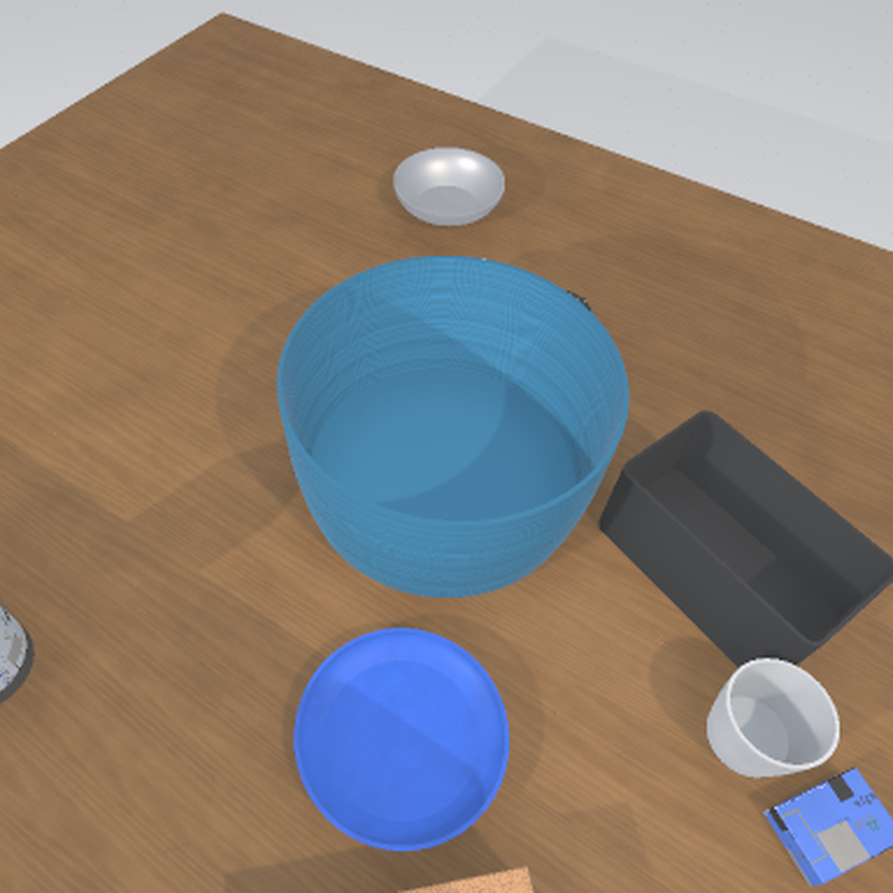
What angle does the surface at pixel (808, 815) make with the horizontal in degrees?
0
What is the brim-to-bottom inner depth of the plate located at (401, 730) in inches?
0.5
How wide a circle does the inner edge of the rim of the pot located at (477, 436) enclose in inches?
9.2
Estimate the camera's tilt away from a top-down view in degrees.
35
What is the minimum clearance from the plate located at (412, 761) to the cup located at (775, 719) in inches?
5.1
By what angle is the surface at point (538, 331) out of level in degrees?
88
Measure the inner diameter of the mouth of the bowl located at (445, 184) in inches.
4.4
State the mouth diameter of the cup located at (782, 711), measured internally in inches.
2.4
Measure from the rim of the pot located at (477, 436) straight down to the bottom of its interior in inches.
4.8
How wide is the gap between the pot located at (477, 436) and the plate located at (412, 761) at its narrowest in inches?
1.2
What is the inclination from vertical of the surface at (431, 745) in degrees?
90
